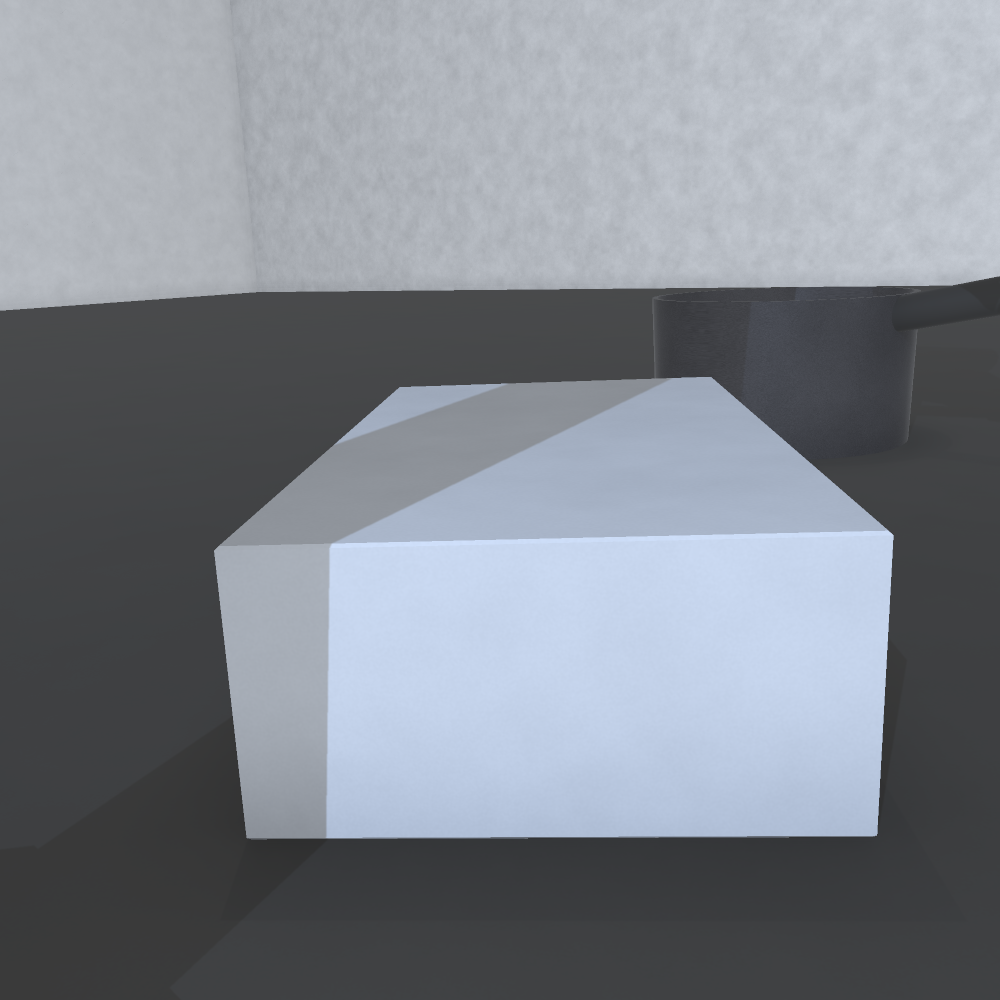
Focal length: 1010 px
Please tell me the depth of pixel x=49, y=396 as seen from the camera. (in centimetres) Round it. Say it as you would aloud.
Answer: one hundred seven centimetres
Please report the distance between the lens and the box at pixel x=558, y=625. (in centimetres) Round it. Say it as you would aloud.
Answer: twenty-two centimetres
Tell me how far it is between the pot at pixel x=814, y=355 and the box at pixel x=558, y=625. (in centimetres) Round it. Say it as you would aloud.
Answer: forty-three centimetres
How far into the scene is the pot at pixel x=814, y=355, counting from the camera? (in centimetres) Round it. Say it as you would aloud.
Answer: sixty centimetres
Work out how far pixel x=384, y=38 is from the camera's viewpoint. (in centimetres) Round it. Say it as you would aloud.
Answer: three hundred forty-four centimetres
How much farther into the scene does pixel x=193, y=131 lie than pixel x=506, y=358? (in centimetres) Round it. Say it as you would aloud.
Answer: two hundred fifty-eight centimetres
